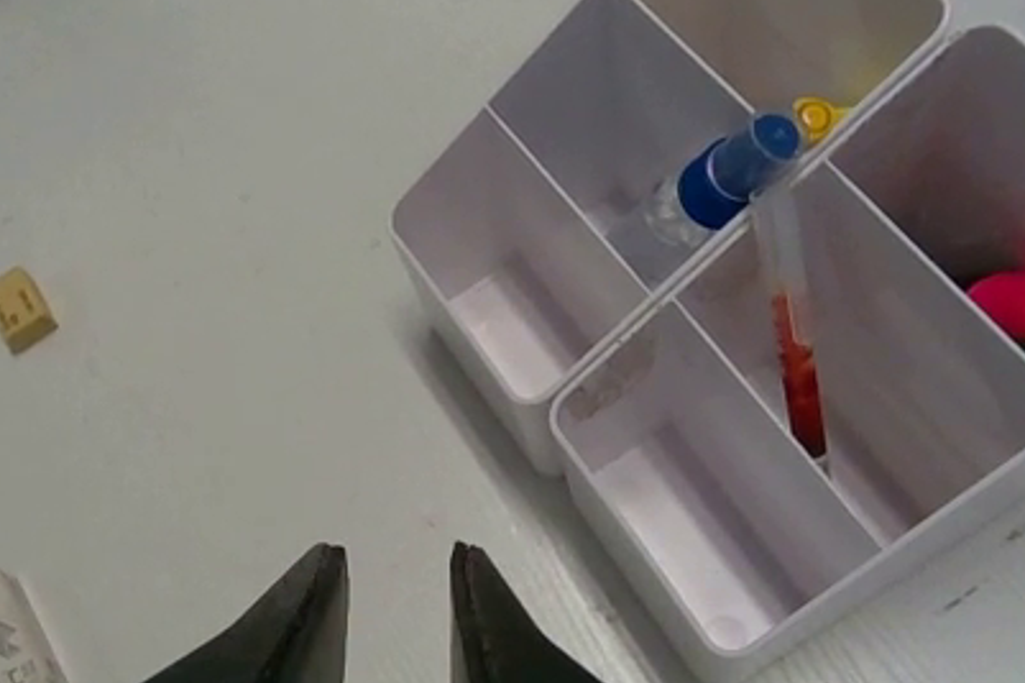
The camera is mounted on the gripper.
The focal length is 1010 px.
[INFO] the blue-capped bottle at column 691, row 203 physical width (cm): 2.1
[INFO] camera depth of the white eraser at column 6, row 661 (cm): 37.4
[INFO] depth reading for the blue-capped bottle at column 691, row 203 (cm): 29.7
